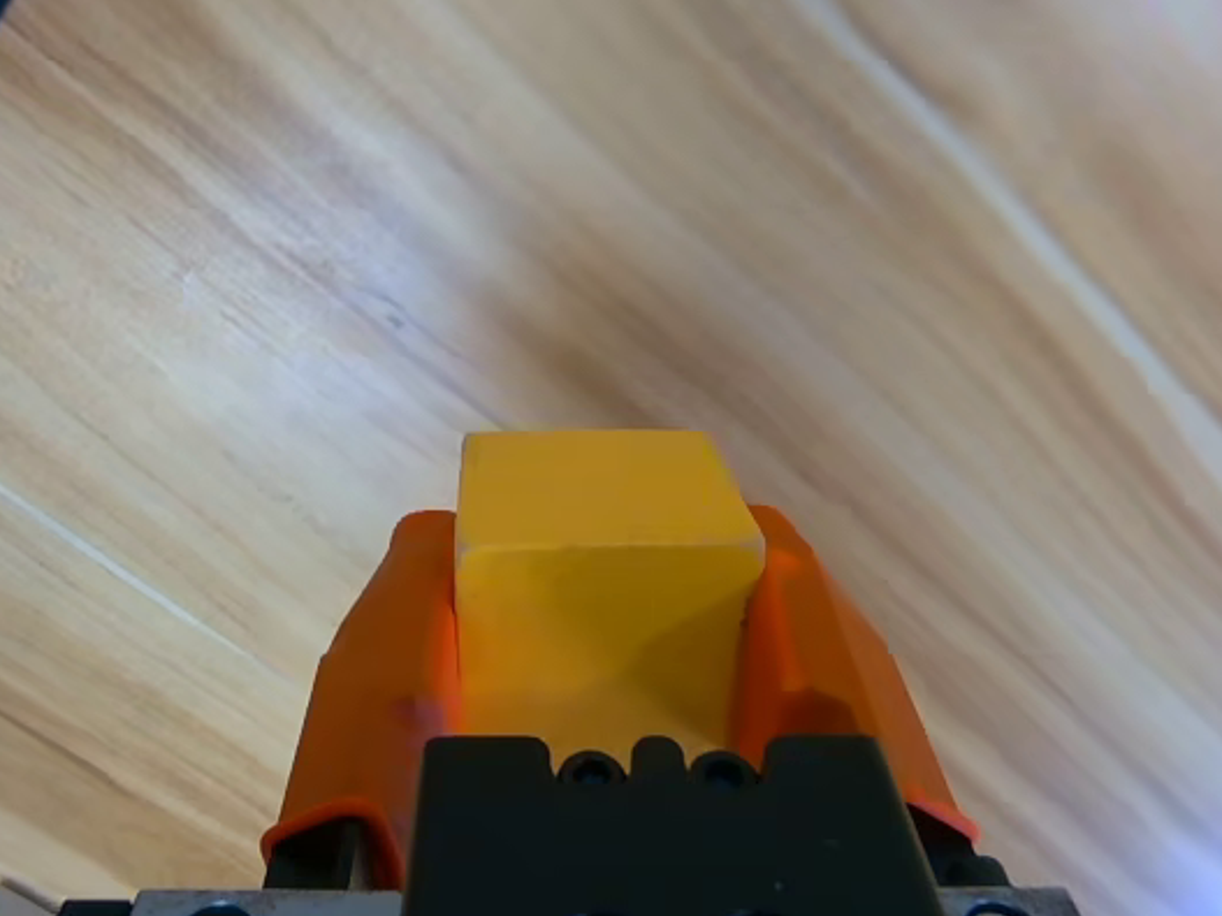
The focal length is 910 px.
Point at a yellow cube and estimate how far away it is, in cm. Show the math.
Location: (608, 543)
Edge pixels: (457, 598), (745, 598)
Apparent size = 745 − 457 = 288 px
Physical size ≈ 3.9 cm
Distance = focal length × physical size / apparent size = 910 × 3.9 / 288 = 12.3 cm
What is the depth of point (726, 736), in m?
0.135
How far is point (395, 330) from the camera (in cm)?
22.2
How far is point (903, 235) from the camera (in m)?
0.216
